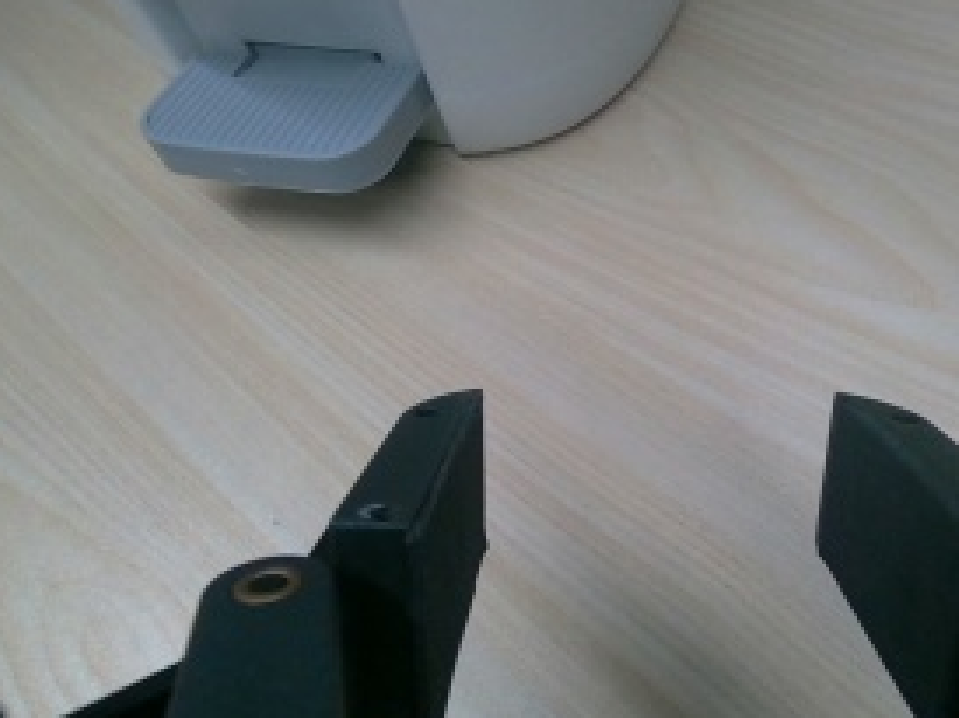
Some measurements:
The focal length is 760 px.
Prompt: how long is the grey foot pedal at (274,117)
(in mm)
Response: 68

